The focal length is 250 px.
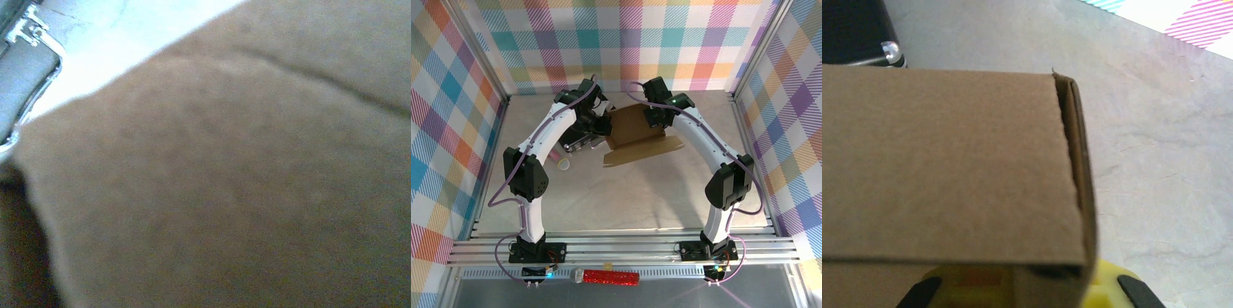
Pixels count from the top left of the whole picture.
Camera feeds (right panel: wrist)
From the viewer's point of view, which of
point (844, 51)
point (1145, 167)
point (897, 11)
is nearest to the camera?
point (844, 51)

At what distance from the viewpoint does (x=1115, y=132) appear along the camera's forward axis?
36.9 centimetres

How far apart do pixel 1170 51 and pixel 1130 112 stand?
14.5 cm

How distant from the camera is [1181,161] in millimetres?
388

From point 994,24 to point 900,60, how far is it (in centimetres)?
14.9

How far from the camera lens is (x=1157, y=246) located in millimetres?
354

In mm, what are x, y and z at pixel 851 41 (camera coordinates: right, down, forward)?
(-168, -110, 243)

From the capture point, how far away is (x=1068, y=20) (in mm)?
382

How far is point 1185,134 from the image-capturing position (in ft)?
1.304

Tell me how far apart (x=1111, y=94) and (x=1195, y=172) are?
18.1cm

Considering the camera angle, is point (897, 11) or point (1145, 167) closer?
point (897, 11)

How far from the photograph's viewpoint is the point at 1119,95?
38.1 centimetres

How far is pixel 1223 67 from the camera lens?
440mm

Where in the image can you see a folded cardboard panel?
(944, 160)

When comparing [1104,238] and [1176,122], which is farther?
[1176,122]

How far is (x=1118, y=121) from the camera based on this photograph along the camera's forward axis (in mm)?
373

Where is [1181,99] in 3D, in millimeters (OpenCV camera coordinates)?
(257, -90, 408)

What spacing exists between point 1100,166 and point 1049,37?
0.203 metres
